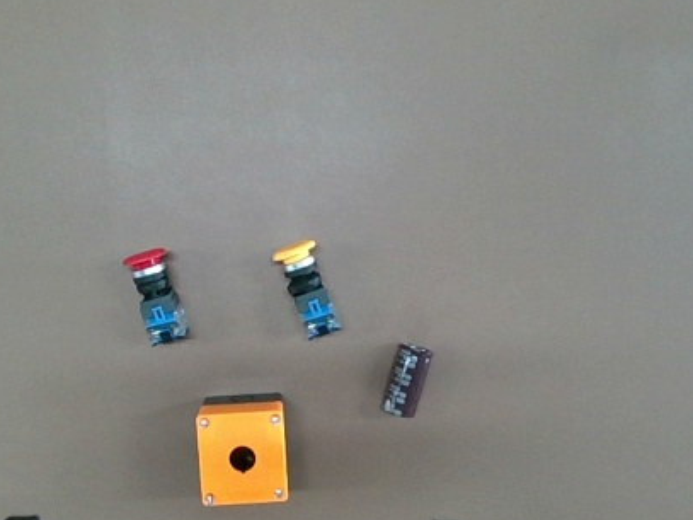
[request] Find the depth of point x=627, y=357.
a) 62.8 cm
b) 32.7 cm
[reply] a
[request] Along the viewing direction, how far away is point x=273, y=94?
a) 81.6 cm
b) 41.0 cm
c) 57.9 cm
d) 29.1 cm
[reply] c
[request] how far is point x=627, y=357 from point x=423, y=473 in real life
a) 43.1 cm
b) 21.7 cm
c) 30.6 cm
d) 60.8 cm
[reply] b
